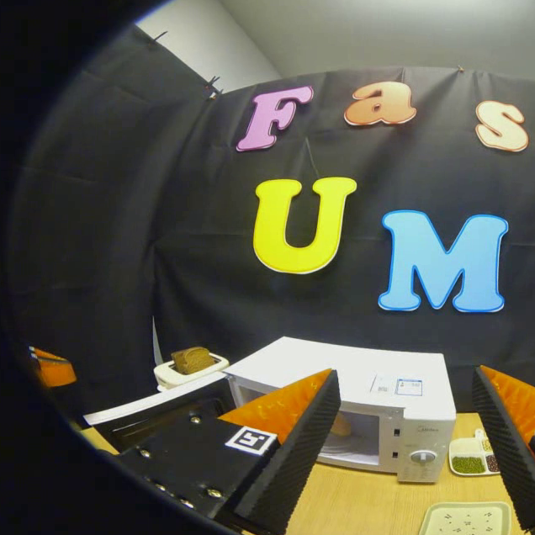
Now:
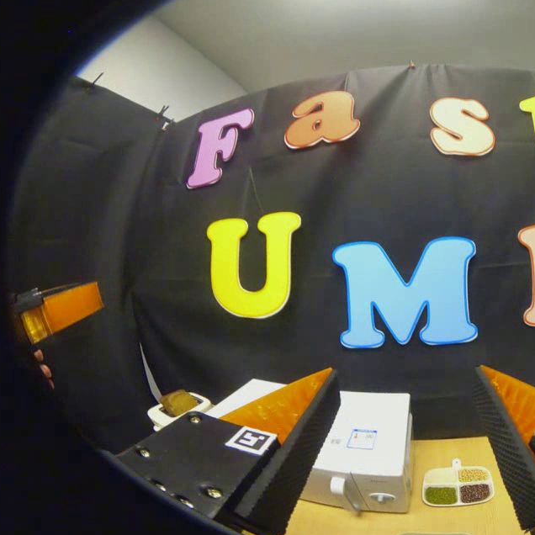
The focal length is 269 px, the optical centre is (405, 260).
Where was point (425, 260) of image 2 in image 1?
[464, 232]
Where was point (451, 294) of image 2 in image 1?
[484, 266]
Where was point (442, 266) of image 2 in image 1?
[478, 239]
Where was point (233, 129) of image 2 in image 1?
[291, 102]
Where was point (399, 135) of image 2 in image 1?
[448, 126]
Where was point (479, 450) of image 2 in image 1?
hidden
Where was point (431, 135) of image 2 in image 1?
[475, 130]
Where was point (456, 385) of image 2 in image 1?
[481, 353]
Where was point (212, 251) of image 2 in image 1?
[259, 207]
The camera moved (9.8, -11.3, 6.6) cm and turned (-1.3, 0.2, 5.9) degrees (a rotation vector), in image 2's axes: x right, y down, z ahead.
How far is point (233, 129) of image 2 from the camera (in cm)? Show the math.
Match in image 1: (291, 102)
Lens distortion: too large to triangulate
Estimated depth ≈ 66.5 cm
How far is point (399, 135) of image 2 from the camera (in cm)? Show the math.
Match in image 1: (448, 126)
Lens distortion: too large to triangulate
Estimated depth ≈ 65.1 cm
